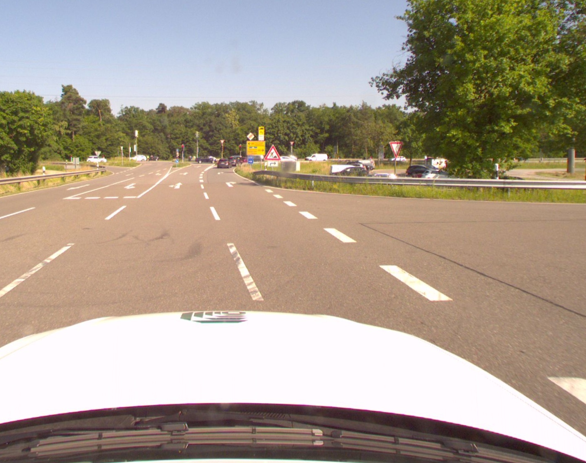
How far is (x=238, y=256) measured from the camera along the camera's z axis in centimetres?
644

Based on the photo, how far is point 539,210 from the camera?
43.2 ft

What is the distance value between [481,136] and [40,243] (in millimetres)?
19182

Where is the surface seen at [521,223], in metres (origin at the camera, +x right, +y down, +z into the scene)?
(5.12, -0.31, 10.77)

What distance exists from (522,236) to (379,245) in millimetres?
3102

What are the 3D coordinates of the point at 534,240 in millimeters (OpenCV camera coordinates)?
(4188, 64, 8445)

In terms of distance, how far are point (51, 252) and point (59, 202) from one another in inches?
352

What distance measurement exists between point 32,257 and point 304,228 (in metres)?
5.47

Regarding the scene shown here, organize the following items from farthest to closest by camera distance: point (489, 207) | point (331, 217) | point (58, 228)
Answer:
point (489, 207) → point (331, 217) → point (58, 228)

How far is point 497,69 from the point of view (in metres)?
17.6

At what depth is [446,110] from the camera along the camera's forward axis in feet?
61.7

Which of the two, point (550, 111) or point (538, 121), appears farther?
point (538, 121)

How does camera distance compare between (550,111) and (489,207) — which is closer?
(489,207)

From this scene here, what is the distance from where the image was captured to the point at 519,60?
20590mm

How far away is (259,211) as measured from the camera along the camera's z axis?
1178 cm

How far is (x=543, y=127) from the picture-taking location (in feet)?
66.4

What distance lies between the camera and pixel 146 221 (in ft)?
31.6

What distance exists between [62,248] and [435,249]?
6.33m

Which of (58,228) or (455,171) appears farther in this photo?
(455,171)

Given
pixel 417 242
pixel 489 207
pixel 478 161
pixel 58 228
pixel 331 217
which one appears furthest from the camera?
pixel 478 161

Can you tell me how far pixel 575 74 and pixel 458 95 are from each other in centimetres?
503

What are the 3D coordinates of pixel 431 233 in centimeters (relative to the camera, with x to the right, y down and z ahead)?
(263, -3, 887)

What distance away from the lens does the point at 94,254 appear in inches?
244
